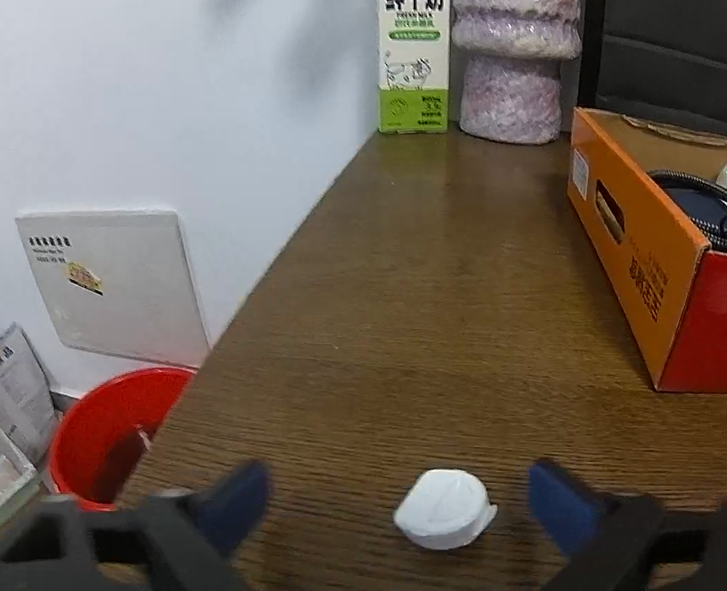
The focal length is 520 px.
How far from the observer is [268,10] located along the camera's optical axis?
0.591 meters

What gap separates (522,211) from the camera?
0.359 m

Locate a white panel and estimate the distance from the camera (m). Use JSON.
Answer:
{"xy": [114, 282], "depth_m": 0.901}

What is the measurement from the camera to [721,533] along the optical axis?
6.7cm

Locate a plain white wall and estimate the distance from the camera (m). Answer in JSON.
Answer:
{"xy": [125, 13], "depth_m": 0.626}

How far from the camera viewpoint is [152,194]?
787mm

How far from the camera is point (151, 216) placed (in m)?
0.805

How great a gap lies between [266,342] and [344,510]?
10.2 cm

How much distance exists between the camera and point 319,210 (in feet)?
1.218

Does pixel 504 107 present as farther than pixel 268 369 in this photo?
Yes

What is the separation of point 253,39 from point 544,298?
54.9 centimetres

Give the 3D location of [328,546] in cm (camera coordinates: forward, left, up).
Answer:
(15.3, 1.2, -8.0)

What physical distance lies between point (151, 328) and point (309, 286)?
76.5cm

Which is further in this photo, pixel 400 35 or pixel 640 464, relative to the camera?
pixel 400 35

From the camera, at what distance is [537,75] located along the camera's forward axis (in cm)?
46.2

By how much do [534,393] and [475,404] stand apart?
0.026 meters

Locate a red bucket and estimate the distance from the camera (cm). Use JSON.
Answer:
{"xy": [107, 437], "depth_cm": 91.2}

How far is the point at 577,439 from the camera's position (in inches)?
7.17

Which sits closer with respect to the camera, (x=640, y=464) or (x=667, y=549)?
(x=667, y=549)

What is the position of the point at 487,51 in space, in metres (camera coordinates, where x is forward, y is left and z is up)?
(0.453, -0.115, 0.238)
